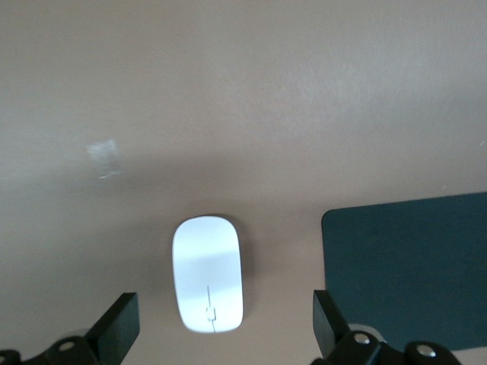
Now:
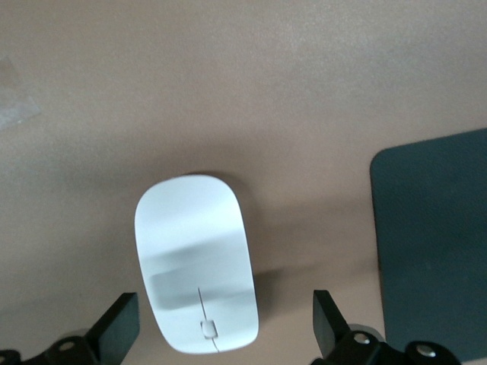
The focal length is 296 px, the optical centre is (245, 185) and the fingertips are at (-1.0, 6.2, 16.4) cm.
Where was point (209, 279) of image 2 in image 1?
[215, 280]
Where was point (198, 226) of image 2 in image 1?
[211, 247]
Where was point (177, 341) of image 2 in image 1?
[189, 321]
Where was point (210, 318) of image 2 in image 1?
[213, 307]
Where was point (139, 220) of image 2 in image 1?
[176, 241]
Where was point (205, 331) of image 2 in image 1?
[209, 315]
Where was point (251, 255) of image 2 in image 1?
[242, 267]
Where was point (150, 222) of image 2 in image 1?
[182, 242]
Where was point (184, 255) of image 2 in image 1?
[201, 263]
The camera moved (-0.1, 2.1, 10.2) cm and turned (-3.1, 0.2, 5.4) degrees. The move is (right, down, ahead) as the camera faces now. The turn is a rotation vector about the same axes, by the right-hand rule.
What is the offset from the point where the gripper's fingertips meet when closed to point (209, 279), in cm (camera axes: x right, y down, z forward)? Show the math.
In image 1: (215, 280)
Lens distortion: small, but the point shifts too little to triangulate reliably
Depth by eye ≈ 15.7 cm
Right of the camera = (x − centre x) × depth ÷ focal length = (209 − 245) × 15.7 ÷ 296 = -1.9 cm
Down from the camera = (y − centre y) × depth ÷ focal length = (279 − 185) × 15.7 ÷ 296 = 5.0 cm
From the fingertips = (right, down, depth) − fingertips = (-1.9, 5.0, 15.7) − (-1.0, 6.2, 16.4) = (-0.9, -1.2, -0.7) cm
Between the fingers? maybe
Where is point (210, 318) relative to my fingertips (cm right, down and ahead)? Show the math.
In image 1: (213, 307)
Lens distortion: small
Without the rotation = (213, 307) rotated by (3.1, -0.2, -5.4) degrees = (223, 291)
Disparity in y = 291 − 318 = -27 px
Pixels from centre = 291 − 185 = 106 px
Depth = (focal length × move down − pixels from centre × move ahead) ÷ disparity = (296 × 2.1 − 106 × 10.2) ÷ (-27) = (621.6 − 1081.2) ÷ (-27) = -459.6 ÷ (-27) = 17.0 cm
Right of the camera = (x − centre x) × depth ÷ focal length = (210 − 245) × 17.0 ÷ 296 = -2.0 cm
Down from the camera = (y − centre y) × depth ÷ focal length = (318 − 185) × 17.0 ÷ 296 = 7.6 cm
From the fingertips = (right, down, depth) − fingertips = (-2.0, 7.6, 17.0) − (-1.0, 6.2, 16.4) = (-1.0, 1.4, 0.6) cm
Between the fingers? maybe
